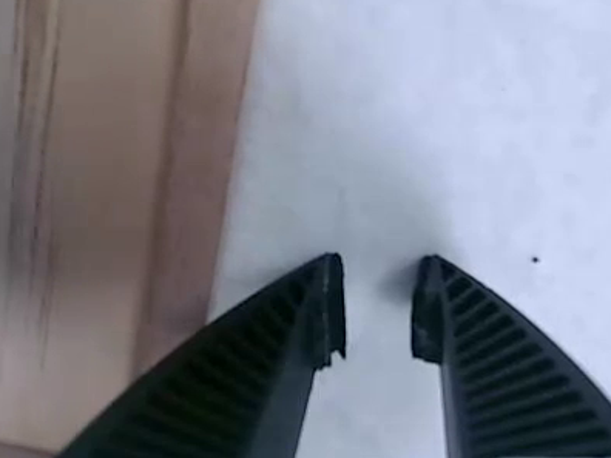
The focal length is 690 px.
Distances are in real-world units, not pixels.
(1) Distance from the spot at pixel (403,443) to the spot at pixel (249,435)?
Solution: 3.3 inches
(2) Which is closer to where the photo was taken from, the spot at pixel (187,244) or the spot at pixel (540,335)?
Solution: the spot at pixel (540,335)
(3) Depth of the spot at pixel (403,443) minus depth of the spot at pixel (542,219)?
Solution: 1.3 inches
(4) For the spot at pixel (59,375) and the spot at pixel (511,455), which is farther from the camera?
Solution: the spot at pixel (59,375)
(5) Tell me if the spot at pixel (249,435) is beyond 2.8 inches from the camera. Reply YES or NO.
Solution: YES
